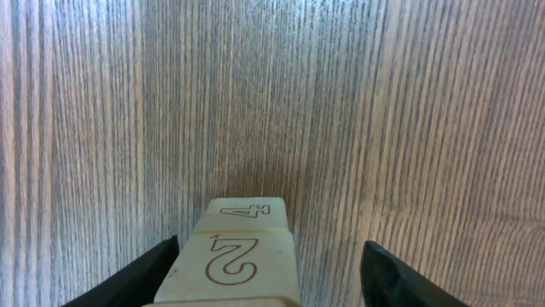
Check whether the pale wooden cube @ [249, 214] sits less than 1 in away from the jaw tips.
1. No
2. Yes
Answer: 2. Yes
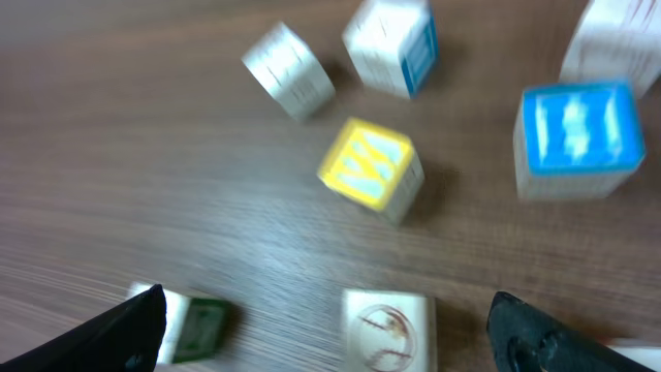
Check whether the pale wooden cube @ [283, 65] sits less than 10 in away from the jaw tips.
1. Yes
2. No
Answer: 1. Yes
